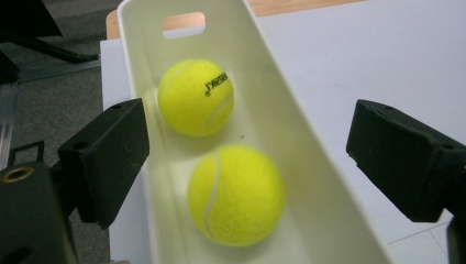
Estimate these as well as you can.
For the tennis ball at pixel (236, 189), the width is 6.6 cm.
